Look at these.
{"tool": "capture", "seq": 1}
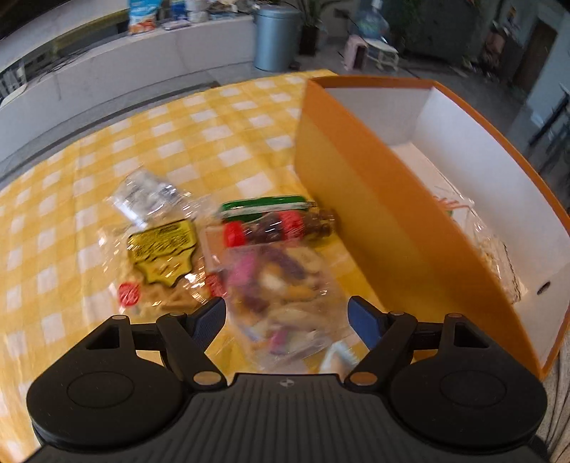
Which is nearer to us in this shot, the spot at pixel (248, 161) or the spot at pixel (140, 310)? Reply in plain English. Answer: The spot at pixel (140, 310) is the nearer one.
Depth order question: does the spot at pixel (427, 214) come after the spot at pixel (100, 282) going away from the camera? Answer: no
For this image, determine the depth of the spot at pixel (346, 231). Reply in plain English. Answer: Around 23.0cm.
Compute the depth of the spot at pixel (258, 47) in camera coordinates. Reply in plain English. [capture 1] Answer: That's 123.4cm.
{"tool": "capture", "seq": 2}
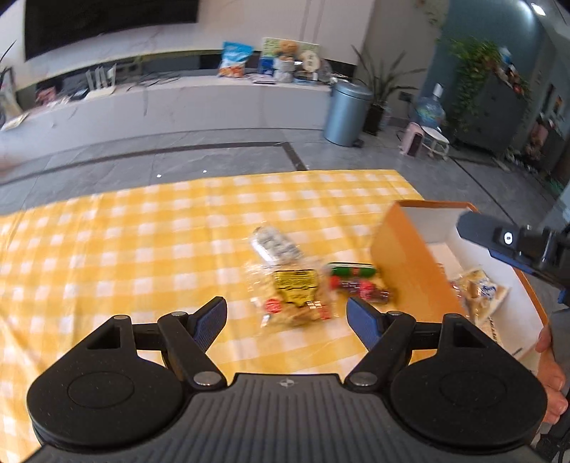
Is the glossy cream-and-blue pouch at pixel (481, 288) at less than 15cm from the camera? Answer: no
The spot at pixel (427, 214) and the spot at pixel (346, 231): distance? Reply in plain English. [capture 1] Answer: It's about 9.3cm.
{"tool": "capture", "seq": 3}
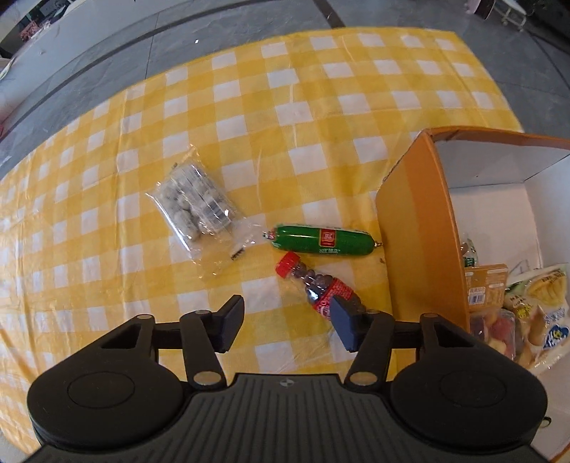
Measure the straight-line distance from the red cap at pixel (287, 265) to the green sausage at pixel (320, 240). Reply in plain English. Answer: 3.1cm
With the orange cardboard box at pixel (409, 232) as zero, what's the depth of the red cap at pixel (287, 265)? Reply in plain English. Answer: The red cap at pixel (287, 265) sits 4.4cm further back.
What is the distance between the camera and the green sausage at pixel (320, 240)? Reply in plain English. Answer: The green sausage at pixel (320, 240) sits about 19.5cm away.
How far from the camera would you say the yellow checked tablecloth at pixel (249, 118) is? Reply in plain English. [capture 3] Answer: Its depth is about 23.7cm.
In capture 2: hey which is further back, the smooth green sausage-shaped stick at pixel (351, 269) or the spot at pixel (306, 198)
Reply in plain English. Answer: My answer is the spot at pixel (306, 198).
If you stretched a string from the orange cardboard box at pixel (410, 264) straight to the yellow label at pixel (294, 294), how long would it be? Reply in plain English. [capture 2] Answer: That's roughly 16.2cm.
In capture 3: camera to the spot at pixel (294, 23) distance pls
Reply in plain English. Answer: I'd estimate 70.5cm.
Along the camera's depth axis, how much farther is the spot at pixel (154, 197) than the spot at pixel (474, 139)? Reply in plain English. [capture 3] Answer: 9.1cm.
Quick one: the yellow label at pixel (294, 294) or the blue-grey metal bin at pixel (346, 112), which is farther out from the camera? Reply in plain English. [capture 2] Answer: I think the blue-grey metal bin.
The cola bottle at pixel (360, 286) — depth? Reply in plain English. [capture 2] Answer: 34.9cm.
